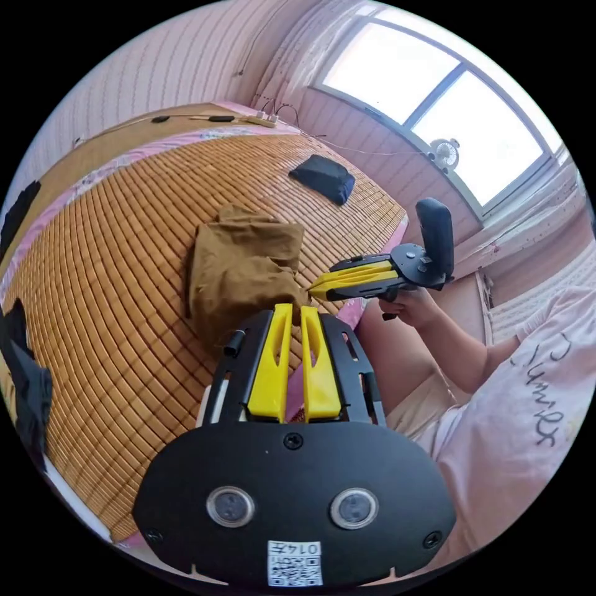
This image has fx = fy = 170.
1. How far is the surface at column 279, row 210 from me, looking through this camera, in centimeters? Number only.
36.9
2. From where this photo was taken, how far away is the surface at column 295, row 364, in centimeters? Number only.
25.9
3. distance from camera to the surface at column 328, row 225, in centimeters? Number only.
41.4
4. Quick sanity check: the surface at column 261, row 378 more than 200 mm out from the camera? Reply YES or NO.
NO
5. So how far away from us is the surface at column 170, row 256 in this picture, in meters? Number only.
0.237
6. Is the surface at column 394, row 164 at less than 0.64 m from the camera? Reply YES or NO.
NO
